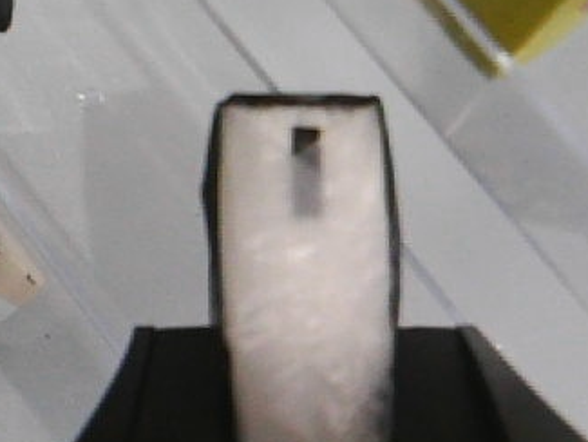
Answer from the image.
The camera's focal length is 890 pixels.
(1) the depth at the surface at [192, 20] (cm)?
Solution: 28.2
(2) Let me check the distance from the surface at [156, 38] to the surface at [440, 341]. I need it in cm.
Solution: 19.3
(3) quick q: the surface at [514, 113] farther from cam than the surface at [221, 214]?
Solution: Yes
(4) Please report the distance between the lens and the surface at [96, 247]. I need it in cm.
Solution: 26.4
